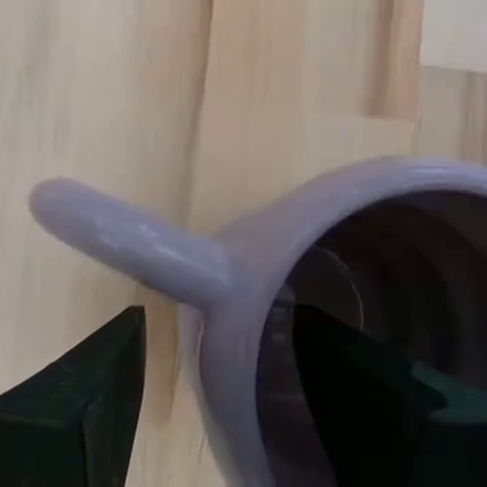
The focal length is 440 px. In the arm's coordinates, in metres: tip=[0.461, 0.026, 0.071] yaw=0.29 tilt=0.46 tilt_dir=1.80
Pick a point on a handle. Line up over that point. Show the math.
Handle: pixel (179, 263)
Spot straight below the gripper: (225, 320)
Offset right in the picture ~ -0.012 m
Offset up in the picture ~ 0.013 m
Picture right, in the arm's axes = (cos(yaw), sin(yaw)) = (cos(0.29), sin(0.29)) = (0.958, 0.286)
Picture up, in the arm's axes = (-sin(yaw), cos(yaw)) = (-0.286, 0.958)
Move = offset right * picture right + offset up * picture up = -0.012 * (0.958, 0.286) + 0.013 * (-0.286, 0.958) = (-0.015, 0.009) m
Goal = tip + move = (0.461, 0.026) + (-0.015, 0.009) = (0.446, 0.035) m
Distance to move = sqrt((-0.015)**2 + 0.009**2) = 0.017 m
Lined up already (within 0.02 m)? 0.017 < 0.02, so yes
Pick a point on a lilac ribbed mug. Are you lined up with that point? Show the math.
Lilac ribbed mug: pixel (413, 242)
Spot straight below the gripper: (225, 320)
Offset right in the picture ~ 0.056 m
Offset up in the picture ~ 0.021 m
Picture right, in the arm's axes = (cos(yaw), sin(yaw)) = (cos(0.29), sin(0.29)) = (0.958, 0.286)
Picture up, in the arm's axes = (-sin(yaw), cos(yaw)) = (-0.286, 0.958)
Move = offset right * picture right + offset up * picture up = 0.056 * (0.958, 0.286) + 0.021 * (-0.286, 0.958) = (0.048, 0.036) m
Goal = tip + move = (0.461, 0.026) + (0.048, 0.036) = (0.509, 0.062) m
Distance to move = sqrt(0.048**2 + 0.036**2) = 0.060 m
Lined up (within 0.02 m)? 0.060 >= 0.02, so no
